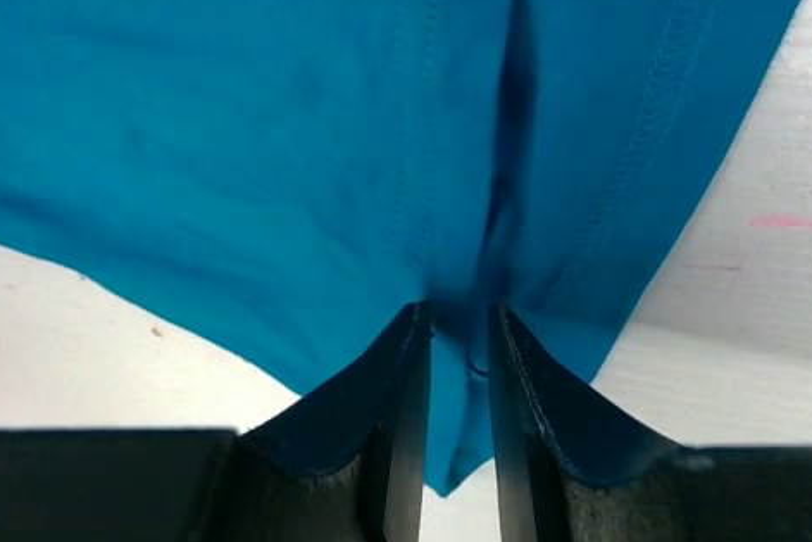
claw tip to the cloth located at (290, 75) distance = 6.4 centimetres
